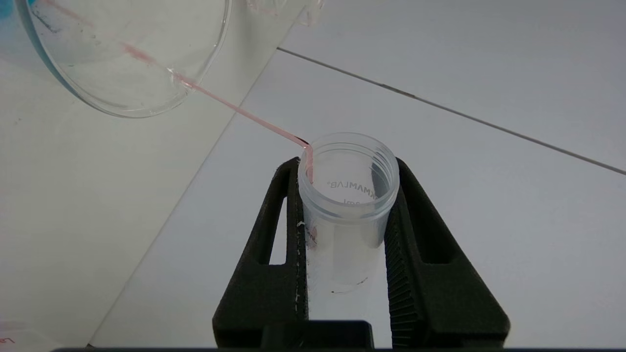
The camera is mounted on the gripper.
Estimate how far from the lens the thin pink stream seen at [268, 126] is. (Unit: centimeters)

It's 38.6 cm away.

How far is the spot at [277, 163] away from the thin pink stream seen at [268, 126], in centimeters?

Roughly 5.0 cm.

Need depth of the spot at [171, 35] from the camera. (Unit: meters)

It's 0.248 m away.

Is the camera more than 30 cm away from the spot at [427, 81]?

yep

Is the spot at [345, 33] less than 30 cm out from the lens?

nope

